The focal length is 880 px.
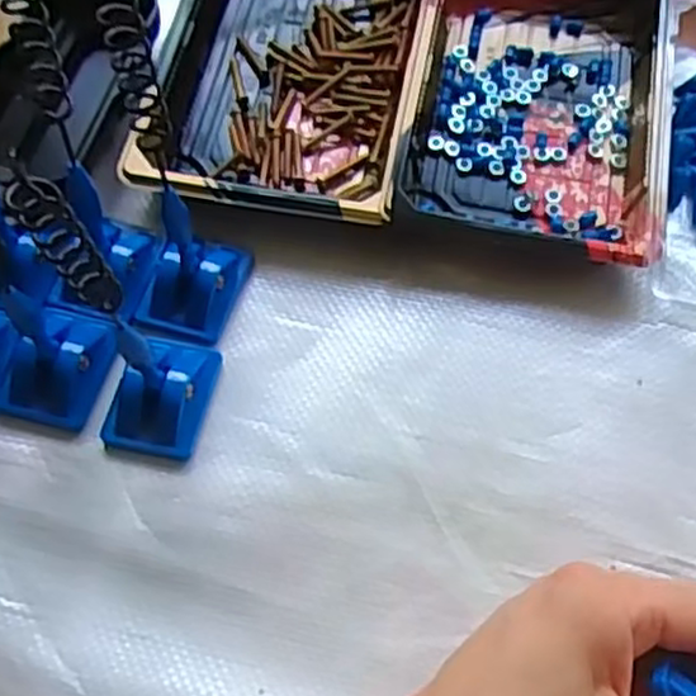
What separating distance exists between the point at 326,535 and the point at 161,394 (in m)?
0.08

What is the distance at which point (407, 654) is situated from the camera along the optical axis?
0.961ft

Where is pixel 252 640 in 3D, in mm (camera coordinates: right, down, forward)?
(-32, 99, 298)

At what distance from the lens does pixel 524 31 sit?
0.42 metres

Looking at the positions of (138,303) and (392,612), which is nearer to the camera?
(392,612)

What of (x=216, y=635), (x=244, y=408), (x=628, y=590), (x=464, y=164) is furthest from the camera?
(x=464, y=164)

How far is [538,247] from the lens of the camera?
361 millimetres

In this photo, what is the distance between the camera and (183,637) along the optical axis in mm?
298

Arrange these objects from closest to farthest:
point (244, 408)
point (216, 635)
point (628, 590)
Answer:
1. point (628, 590)
2. point (216, 635)
3. point (244, 408)

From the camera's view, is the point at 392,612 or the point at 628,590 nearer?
the point at 628,590

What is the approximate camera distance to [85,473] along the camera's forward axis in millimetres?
327

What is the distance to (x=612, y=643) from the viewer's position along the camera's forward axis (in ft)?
0.74

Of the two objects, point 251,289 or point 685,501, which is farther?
point 251,289

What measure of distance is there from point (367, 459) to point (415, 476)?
0.02m

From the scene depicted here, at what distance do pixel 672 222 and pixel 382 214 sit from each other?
4.94 inches

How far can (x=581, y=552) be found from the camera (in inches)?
12.01

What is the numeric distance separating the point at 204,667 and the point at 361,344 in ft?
0.43

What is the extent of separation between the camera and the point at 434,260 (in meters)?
0.36

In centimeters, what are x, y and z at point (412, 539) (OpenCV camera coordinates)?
(2.3, 6.8, 30.9)

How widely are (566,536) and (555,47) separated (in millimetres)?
237

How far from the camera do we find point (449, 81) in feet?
1.31

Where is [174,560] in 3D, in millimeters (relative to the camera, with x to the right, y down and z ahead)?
(-60, 75, 311)

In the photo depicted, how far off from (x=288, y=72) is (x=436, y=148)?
3.15 inches
